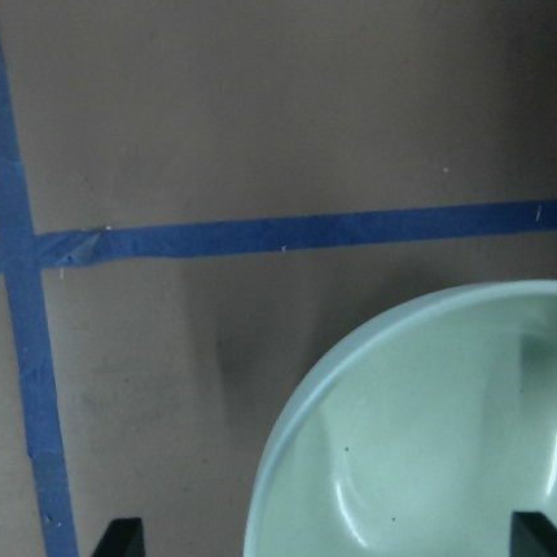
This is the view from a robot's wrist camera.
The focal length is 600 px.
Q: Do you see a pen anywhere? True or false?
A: False
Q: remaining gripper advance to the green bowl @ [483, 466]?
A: I'd say 1.8 inches.
